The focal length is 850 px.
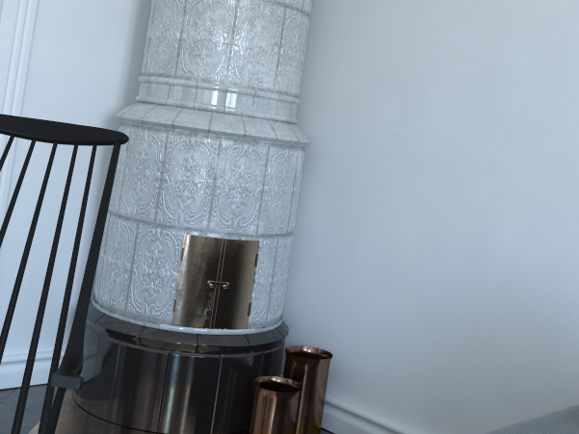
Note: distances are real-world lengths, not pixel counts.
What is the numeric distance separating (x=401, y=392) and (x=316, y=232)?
68 cm

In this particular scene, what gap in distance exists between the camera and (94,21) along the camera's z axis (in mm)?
3193

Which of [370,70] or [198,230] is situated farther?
[370,70]

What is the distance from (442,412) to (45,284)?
1.53 metres

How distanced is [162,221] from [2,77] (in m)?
0.75

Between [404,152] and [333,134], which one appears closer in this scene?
[404,152]

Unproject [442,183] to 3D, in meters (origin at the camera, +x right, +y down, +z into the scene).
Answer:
(0.52, -0.11, 2.89)

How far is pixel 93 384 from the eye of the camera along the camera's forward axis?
3058mm

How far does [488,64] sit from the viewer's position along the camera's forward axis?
276cm

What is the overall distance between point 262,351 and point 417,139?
930 mm

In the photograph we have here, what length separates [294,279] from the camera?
3.38m

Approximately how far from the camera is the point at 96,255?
1804 millimetres

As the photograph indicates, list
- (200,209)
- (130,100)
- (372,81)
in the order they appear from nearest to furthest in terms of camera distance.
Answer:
(200,209) → (372,81) → (130,100)

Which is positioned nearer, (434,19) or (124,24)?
(434,19)

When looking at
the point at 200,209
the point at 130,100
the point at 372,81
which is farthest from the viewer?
the point at 130,100

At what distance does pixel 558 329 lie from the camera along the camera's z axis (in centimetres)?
258

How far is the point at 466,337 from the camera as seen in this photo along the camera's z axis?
2.81 m

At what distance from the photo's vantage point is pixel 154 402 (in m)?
2.96

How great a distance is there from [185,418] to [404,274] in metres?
0.88

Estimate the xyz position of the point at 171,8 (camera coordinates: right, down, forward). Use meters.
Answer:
(-0.42, -0.74, 2.97)

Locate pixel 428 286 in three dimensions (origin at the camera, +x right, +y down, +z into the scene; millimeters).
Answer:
(473, 233, 2924)

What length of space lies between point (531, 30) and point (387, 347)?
1.20 metres

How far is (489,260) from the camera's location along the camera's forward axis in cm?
275
